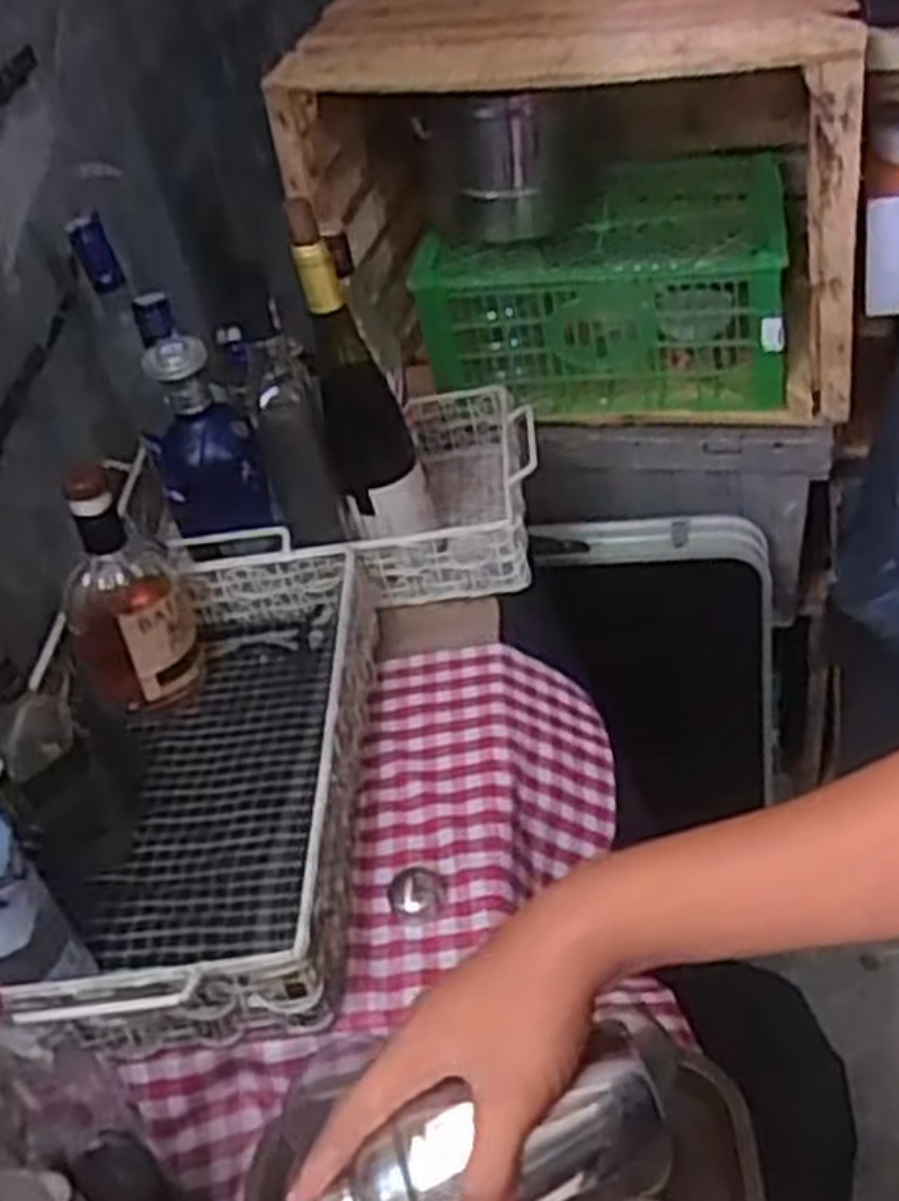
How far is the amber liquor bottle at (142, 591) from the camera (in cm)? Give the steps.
Opposite edges: (82, 467), (161, 706)
Real span ≈ 20.1 cm
Apparent span = sqrt((161 - 82)^2 + (706 - 467)^2) = 252 px
Focal length ≈ 1150 px
Distance = focal length * real span / apparent span = 1150 * 20.1 / 252 = 91.7 cm
